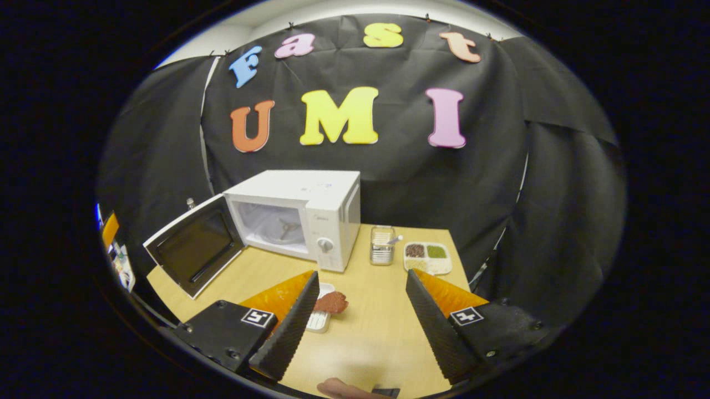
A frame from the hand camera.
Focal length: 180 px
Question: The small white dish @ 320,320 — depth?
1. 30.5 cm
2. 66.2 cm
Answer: 1

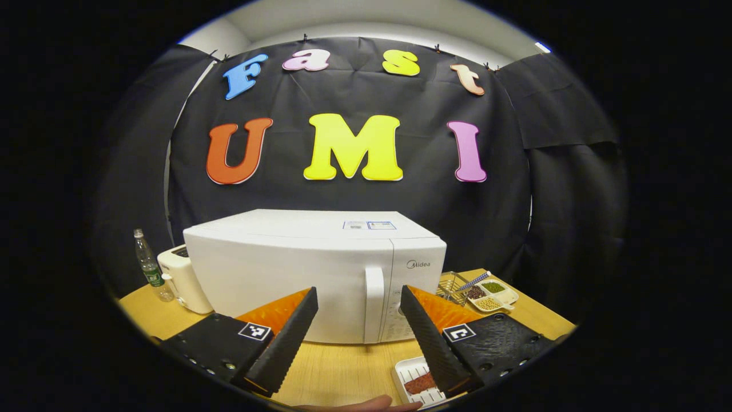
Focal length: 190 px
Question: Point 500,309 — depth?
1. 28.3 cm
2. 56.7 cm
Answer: 1

